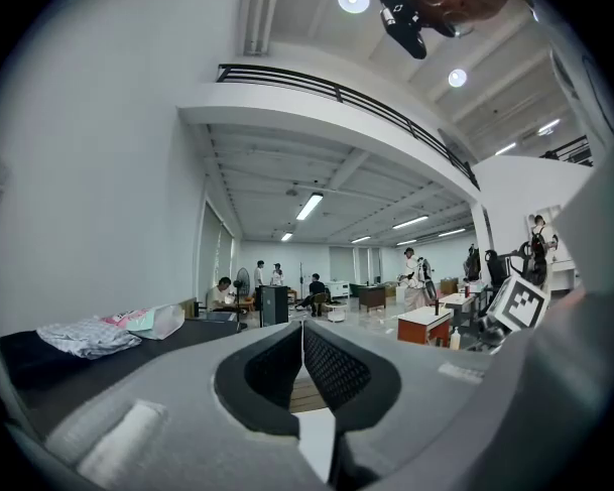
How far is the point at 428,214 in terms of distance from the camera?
367.5 centimetres

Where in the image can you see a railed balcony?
(328, 93)

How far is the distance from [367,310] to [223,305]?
12.875ft

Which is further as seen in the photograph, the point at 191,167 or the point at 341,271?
the point at 341,271

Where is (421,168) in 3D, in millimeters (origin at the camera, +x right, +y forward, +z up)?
(1599, 1698, 1064)

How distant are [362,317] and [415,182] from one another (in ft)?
11.458

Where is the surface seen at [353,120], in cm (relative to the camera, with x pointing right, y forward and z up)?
(48.4, 127.7, 129.1)

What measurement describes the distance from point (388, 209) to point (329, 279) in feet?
9.819

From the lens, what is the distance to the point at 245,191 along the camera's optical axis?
274.0 centimetres

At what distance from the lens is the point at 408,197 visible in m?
2.913

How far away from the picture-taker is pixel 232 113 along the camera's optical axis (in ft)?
3.248

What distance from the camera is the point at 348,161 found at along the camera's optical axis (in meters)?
1.958

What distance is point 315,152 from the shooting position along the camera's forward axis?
1876mm

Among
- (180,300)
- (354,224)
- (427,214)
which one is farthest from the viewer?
(354,224)

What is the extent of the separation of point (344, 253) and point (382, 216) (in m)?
1.866

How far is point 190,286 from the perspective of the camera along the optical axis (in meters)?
1.512

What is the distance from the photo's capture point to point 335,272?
515.5 cm

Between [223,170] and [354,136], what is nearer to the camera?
[354,136]
